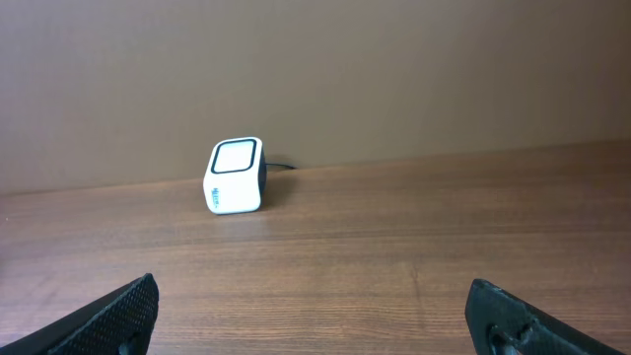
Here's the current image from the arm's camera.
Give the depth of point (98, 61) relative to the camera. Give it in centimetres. 58.7 centimetres
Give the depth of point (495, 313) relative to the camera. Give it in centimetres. 8.0 centimetres
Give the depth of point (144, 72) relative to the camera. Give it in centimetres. 58.9 centimetres
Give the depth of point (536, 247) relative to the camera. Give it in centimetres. 35.9 centimetres
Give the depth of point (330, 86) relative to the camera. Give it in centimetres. 57.3 centimetres
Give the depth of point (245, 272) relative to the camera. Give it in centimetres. 38.7 centimetres
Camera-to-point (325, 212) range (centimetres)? 48.6 centimetres
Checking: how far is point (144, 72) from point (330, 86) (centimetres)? 34.6 centimetres
